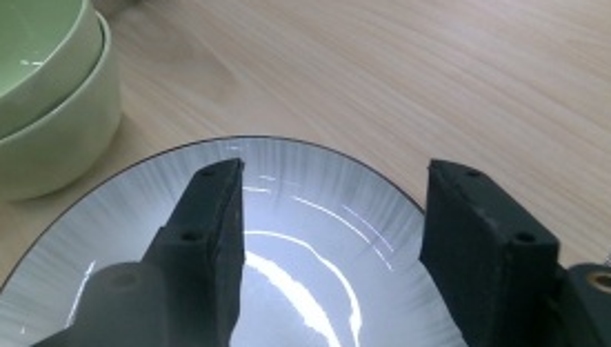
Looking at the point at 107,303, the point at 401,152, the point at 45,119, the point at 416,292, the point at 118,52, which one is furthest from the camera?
the point at 118,52

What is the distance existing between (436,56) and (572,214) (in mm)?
127

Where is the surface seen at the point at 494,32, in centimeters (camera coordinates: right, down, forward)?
(12.1, -9.1, 31.2)

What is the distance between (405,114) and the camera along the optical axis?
275 millimetres

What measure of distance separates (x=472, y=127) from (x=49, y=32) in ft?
0.800

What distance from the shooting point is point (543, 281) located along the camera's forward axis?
73 millimetres

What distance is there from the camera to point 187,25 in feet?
1.150

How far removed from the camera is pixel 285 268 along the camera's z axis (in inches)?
8.19

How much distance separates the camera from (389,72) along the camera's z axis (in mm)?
298

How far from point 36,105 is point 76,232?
57 millimetres

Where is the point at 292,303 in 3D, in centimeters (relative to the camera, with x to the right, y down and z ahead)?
(-0.6, 5.3, 19.9)

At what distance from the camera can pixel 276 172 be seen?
222 millimetres

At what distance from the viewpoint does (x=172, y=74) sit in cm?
31.8

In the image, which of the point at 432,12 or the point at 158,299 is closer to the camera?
the point at 158,299

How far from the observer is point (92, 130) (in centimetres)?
23.8

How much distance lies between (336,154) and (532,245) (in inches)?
5.51

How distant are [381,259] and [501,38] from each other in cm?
18.8

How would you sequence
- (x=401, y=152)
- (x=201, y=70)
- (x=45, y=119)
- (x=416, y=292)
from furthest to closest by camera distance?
(x=201, y=70) → (x=401, y=152) → (x=45, y=119) → (x=416, y=292)

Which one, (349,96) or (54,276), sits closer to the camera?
(54,276)

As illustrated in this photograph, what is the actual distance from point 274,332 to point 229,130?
129 mm

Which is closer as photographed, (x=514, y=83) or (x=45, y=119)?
(x=45, y=119)

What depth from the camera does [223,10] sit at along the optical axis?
359 millimetres

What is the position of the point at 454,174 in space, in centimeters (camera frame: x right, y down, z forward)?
(2.9, 0.0, 9.4)
